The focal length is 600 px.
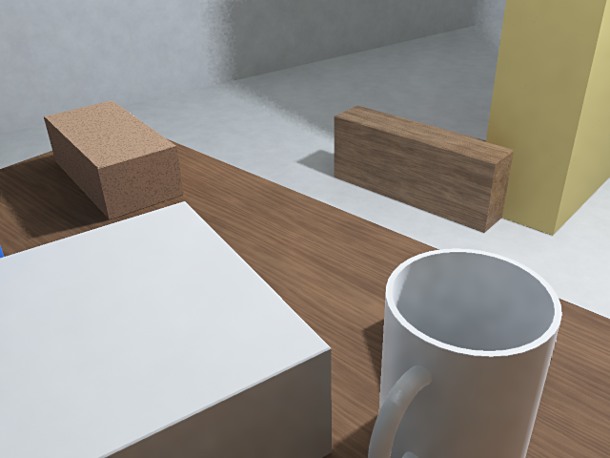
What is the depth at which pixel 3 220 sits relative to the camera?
1.882ft

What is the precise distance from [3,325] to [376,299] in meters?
0.256

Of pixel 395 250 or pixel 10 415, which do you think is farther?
pixel 395 250

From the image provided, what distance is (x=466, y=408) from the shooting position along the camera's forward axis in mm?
273

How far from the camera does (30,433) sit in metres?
0.260

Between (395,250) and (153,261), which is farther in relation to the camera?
(395,250)

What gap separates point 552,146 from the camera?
1.812 metres

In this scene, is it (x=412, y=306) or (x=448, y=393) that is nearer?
(x=448, y=393)

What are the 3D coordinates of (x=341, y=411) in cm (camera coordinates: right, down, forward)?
(2.2, 11.1, 36.8)

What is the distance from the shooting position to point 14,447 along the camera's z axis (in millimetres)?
254

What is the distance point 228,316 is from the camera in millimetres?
322

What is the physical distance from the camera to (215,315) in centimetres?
32.3

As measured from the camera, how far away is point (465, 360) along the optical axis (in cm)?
25.9

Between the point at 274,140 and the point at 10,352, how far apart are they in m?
2.372

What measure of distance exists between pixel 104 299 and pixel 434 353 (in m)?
0.185

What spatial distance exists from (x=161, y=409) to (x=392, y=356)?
4.34 inches

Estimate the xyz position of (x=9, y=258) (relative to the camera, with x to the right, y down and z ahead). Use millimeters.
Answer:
(-184, 18, 375)
